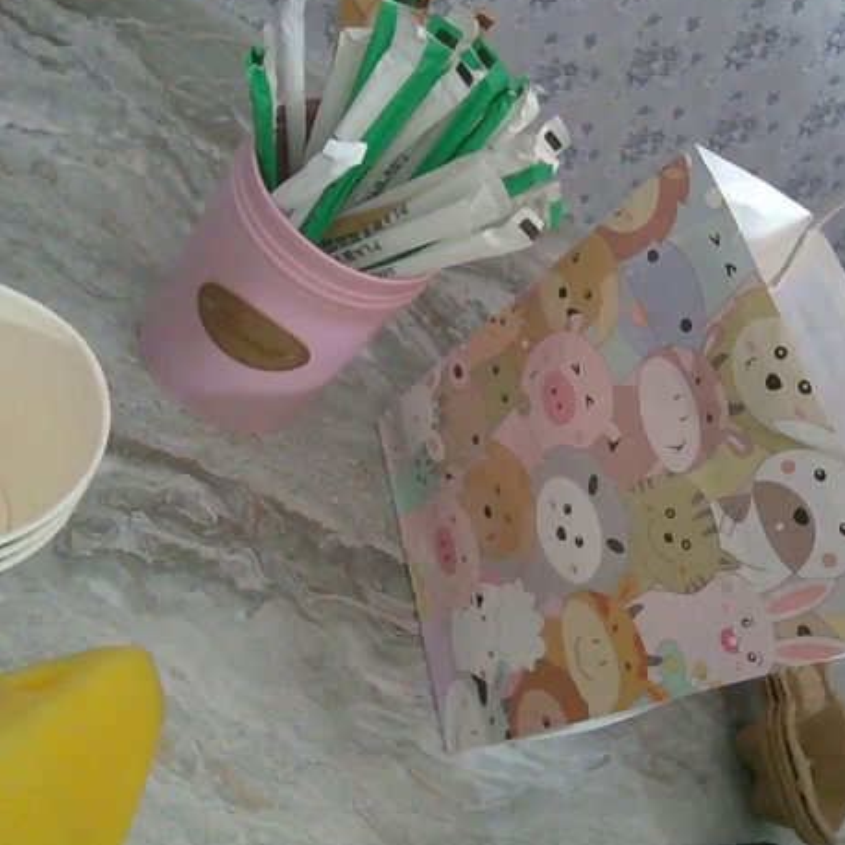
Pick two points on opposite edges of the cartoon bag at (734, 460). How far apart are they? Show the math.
Real span ≈ 20.9 cm
Edges: (660, 173), (788, 664)
Span in the image = √((788 - 660)² + (664 - 173)²) = 507 px
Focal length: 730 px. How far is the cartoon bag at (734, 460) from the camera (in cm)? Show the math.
Distance from the camera = focal length × real span / span in the image = 730 × 20.9 / 507 = 30.1 cm
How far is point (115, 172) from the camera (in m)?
0.435
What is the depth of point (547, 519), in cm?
35.9
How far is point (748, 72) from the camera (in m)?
0.653
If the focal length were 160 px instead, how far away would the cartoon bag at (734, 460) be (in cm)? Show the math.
Distance from the camera = focal length × real span / span in the image = 160 × 20.9 / 507 = 6.6 cm
